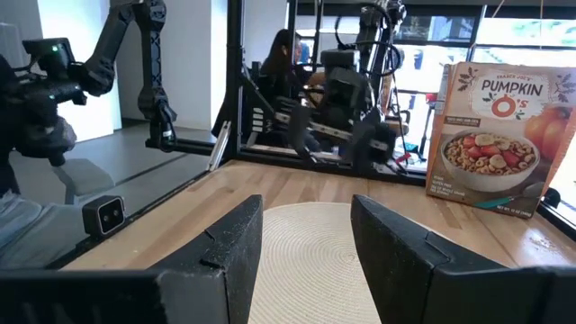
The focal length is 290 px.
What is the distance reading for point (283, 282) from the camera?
35.9 cm

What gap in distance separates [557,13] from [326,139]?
503.8 cm

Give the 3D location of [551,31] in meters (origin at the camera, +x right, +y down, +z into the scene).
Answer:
(3.383, -1.696, 3.724)

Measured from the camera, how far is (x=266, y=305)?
0.320 metres

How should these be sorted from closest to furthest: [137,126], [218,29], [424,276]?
1. [424,276]
2. [218,29]
3. [137,126]

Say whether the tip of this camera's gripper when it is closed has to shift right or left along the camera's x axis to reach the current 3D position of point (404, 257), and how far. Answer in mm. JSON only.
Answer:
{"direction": "right", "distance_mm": 18}

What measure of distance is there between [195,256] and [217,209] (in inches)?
19.03

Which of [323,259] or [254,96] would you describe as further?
[254,96]

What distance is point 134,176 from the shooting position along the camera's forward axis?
2.653m

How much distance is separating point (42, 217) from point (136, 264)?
0.542 meters

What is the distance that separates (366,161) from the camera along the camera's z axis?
0.434 metres

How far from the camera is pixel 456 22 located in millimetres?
3776

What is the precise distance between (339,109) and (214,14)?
12.671 ft

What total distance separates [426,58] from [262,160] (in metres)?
3.849

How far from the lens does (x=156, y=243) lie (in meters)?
0.414

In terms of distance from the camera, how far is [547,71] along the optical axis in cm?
53.6

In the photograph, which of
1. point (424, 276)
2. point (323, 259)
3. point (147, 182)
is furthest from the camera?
point (147, 182)

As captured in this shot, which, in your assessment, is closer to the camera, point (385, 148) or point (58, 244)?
point (385, 148)

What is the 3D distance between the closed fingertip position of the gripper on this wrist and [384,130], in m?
0.342

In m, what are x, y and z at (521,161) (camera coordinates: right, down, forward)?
(0.465, -0.004, 0.575)

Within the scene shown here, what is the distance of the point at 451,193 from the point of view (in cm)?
64.6

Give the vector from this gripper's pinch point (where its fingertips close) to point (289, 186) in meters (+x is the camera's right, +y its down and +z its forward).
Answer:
(-0.005, 0.033, 0.556)

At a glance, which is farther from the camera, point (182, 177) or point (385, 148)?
point (182, 177)

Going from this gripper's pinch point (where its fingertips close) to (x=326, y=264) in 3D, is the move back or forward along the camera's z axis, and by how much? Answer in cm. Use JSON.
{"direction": "forward", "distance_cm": 29.0}

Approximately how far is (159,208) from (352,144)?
349 mm

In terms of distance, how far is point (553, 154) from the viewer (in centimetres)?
55.1

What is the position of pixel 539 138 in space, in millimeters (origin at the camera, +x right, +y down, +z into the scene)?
(484, -49, 556)
